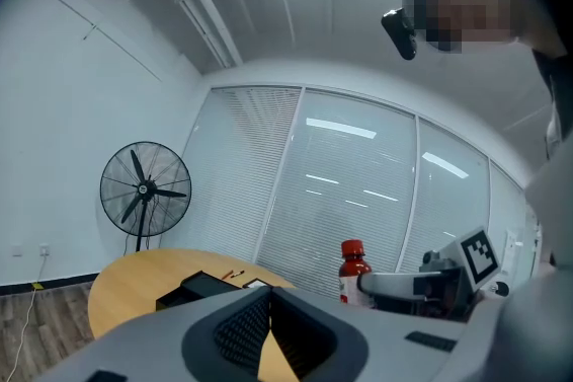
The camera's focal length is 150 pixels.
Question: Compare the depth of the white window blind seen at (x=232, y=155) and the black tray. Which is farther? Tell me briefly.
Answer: The white window blind.

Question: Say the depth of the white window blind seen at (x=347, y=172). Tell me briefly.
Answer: Estimated at 1.085 meters.

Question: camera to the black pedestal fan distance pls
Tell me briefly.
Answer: 0.992 meters.

